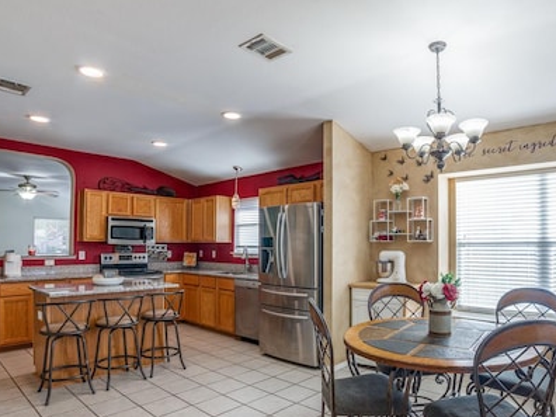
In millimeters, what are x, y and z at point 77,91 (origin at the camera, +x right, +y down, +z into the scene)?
(-1859, -1081, 3983)

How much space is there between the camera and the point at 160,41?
117 inches

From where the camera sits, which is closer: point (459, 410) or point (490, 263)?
point (459, 410)

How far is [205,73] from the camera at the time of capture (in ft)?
11.2

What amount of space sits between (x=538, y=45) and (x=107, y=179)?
5.87m

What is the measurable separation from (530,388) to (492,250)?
6.58ft

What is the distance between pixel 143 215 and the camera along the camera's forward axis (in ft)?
21.6

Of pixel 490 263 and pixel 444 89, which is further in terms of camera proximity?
pixel 490 263

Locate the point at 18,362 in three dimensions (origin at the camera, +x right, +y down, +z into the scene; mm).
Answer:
(-2874, 1756, 4529)

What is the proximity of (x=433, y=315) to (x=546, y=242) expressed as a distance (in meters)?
2.01

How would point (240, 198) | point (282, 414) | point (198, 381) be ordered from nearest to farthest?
point (282, 414) → point (198, 381) → point (240, 198)

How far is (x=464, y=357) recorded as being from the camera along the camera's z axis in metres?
1.86

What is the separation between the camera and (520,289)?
2829 mm

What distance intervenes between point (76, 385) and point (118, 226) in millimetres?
2836

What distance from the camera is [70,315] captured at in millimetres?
3697

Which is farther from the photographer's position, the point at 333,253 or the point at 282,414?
the point at 333,253

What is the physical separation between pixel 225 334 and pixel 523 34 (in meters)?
5.05

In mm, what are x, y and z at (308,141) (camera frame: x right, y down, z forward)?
(399, -813, 4774)

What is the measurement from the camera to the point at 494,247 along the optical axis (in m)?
3.83

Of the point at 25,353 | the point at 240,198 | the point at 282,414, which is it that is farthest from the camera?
the point at 240,198

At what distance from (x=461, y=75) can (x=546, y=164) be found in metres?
1.34

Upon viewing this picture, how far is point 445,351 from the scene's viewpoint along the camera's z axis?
1976mm

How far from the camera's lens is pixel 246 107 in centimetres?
407
